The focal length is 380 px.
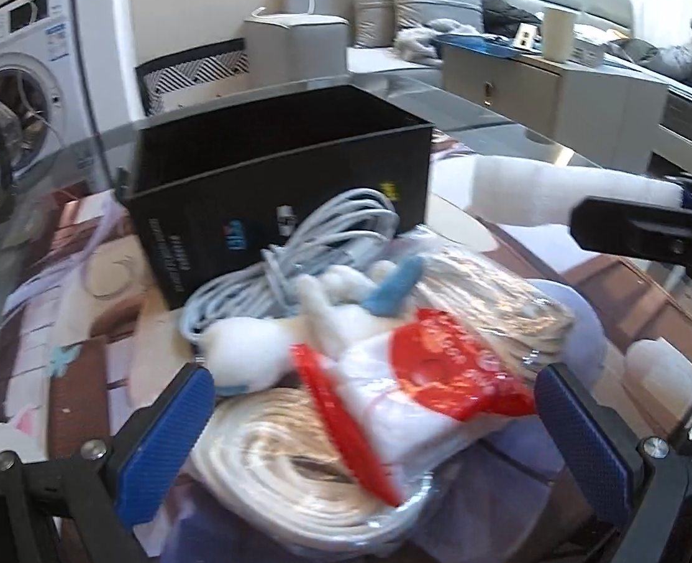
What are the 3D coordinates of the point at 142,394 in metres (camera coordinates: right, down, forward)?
(-0.101, 0.057, 0.165)

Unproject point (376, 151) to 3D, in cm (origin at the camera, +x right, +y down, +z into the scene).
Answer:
(1.7, -7.2, 20.2)

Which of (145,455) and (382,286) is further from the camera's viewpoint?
(382,286)

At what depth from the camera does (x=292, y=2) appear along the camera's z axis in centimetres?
132.5

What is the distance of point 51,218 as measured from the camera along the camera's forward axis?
0.299 metres

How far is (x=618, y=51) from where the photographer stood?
1407mm

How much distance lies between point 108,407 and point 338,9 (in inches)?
70.30

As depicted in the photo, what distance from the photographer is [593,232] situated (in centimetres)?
10.9

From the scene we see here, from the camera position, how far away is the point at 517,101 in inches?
30.14

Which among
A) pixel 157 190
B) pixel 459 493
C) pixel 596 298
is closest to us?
pixel 459 493

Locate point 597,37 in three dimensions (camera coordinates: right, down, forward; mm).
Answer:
(1540, -1497, 1610)

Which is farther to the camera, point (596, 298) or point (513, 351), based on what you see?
point (596, 298)

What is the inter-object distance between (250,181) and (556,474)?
194 mm

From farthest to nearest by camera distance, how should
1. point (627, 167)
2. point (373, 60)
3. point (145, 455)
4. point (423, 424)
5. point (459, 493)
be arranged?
point (373, 60), point (627, 167), point (459, 493), point (423, 424), point (145, 455)

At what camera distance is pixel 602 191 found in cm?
11.2

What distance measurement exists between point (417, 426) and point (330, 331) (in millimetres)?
49

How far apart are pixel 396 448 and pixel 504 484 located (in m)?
0.064

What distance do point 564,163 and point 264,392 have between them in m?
0.369

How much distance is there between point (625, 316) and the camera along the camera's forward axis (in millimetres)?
184

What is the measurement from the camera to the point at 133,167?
7.37 inches

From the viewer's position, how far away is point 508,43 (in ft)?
2.577

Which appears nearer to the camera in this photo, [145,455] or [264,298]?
[145,455]

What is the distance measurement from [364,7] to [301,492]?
5.710 ft
